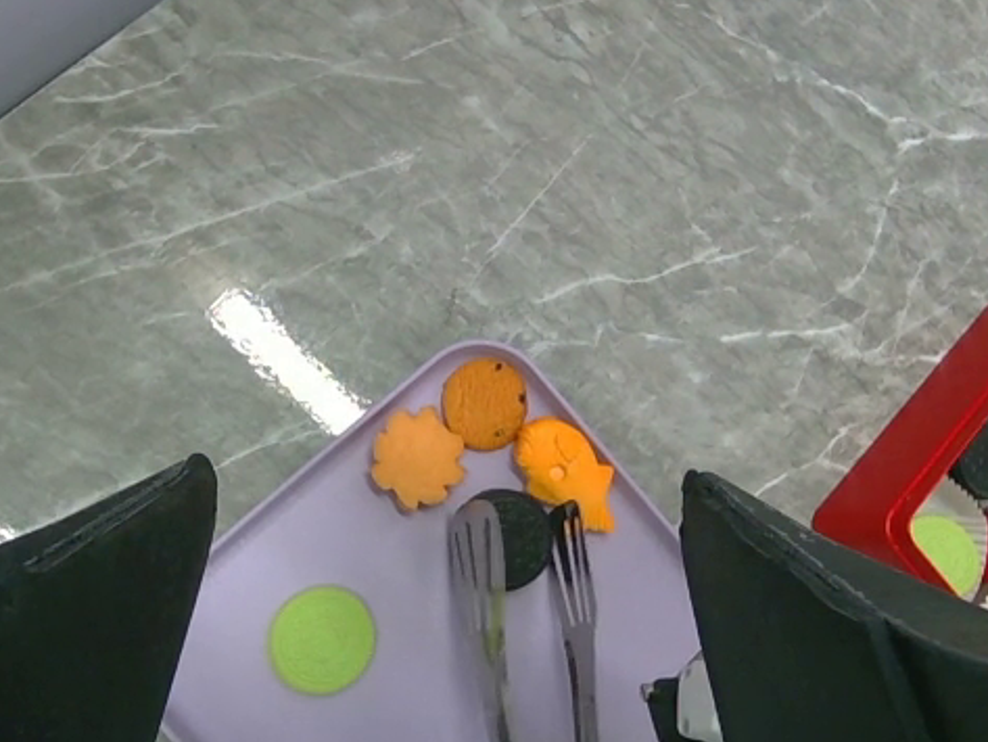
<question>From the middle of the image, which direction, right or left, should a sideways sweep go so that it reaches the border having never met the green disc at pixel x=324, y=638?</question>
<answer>right</answer>
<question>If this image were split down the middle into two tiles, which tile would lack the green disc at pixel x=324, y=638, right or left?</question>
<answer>right</answer>
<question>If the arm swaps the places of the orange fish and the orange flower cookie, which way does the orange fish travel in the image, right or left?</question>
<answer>left</answer>
